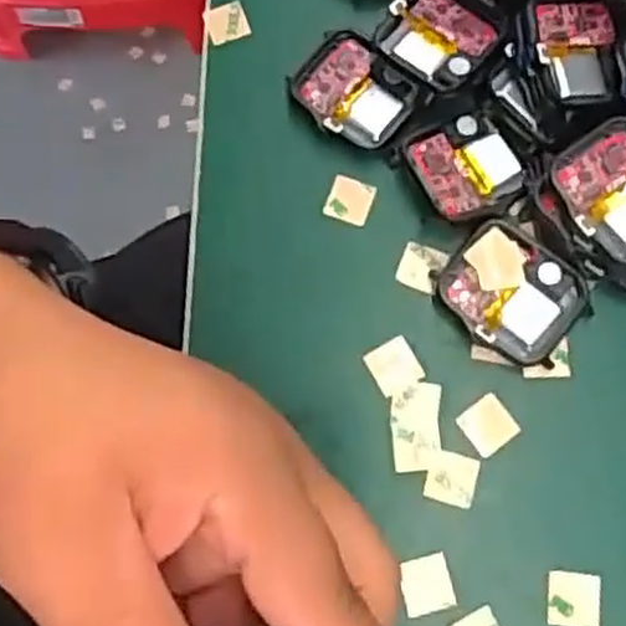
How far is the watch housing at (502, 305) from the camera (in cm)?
30.7
